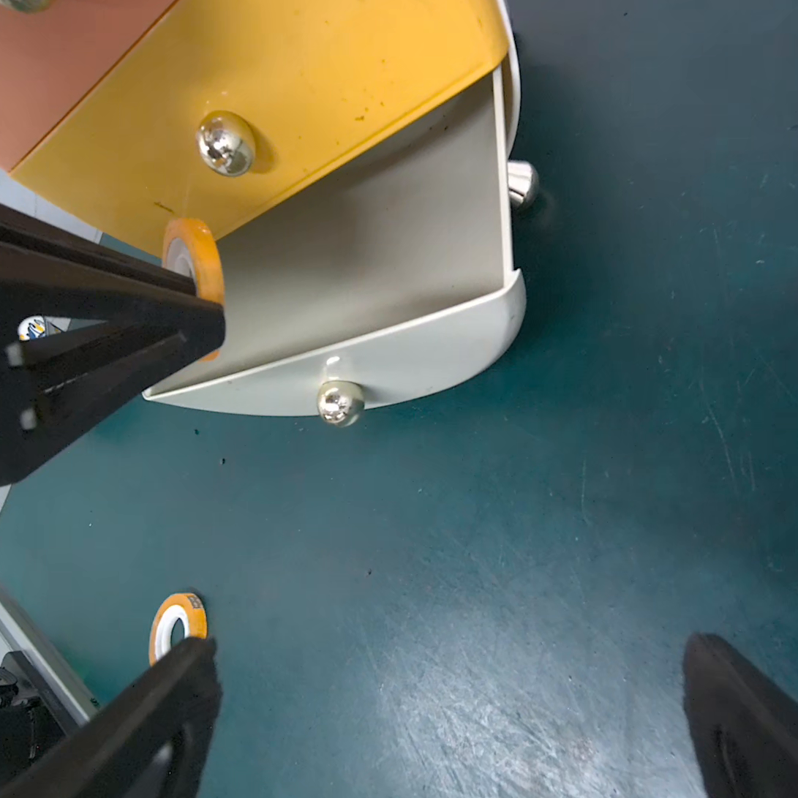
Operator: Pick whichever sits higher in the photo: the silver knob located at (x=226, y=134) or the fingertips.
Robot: The silver knob located at (x=226, y=134)
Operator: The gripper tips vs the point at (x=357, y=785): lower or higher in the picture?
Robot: Higher
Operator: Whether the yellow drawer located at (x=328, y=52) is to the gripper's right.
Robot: No
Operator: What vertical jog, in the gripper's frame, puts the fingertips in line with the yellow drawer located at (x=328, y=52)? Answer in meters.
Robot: Up 0.112 meters
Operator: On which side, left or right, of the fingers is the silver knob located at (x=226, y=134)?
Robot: Left
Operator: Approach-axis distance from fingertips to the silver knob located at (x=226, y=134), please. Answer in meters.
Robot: 0.158 meters
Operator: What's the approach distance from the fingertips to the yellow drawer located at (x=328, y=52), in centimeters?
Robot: 15.4 centimeters
